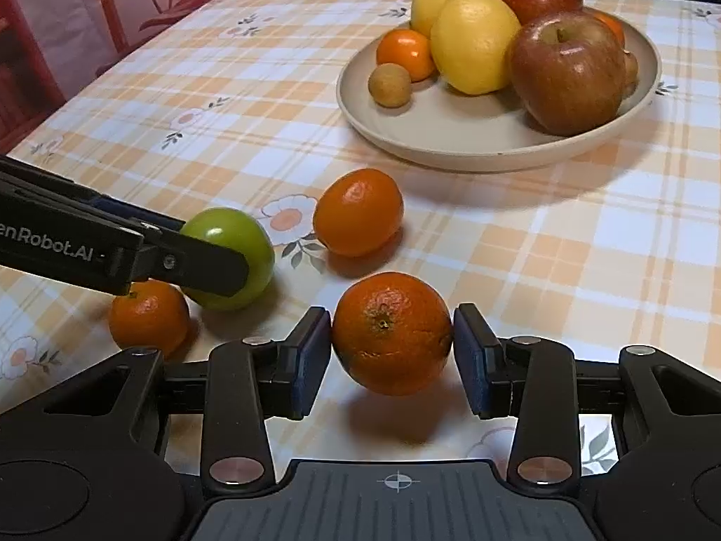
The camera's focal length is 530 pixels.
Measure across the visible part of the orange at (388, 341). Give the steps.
Physical size: about 3.4 cm
Endpoints: (372, 390), (410, 275)
Apparent size = sqrt((410 - 372)^2 + (390 - 275)^2) = 121 px
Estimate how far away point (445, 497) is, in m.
0.05
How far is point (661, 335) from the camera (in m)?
0.17
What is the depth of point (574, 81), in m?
0.23
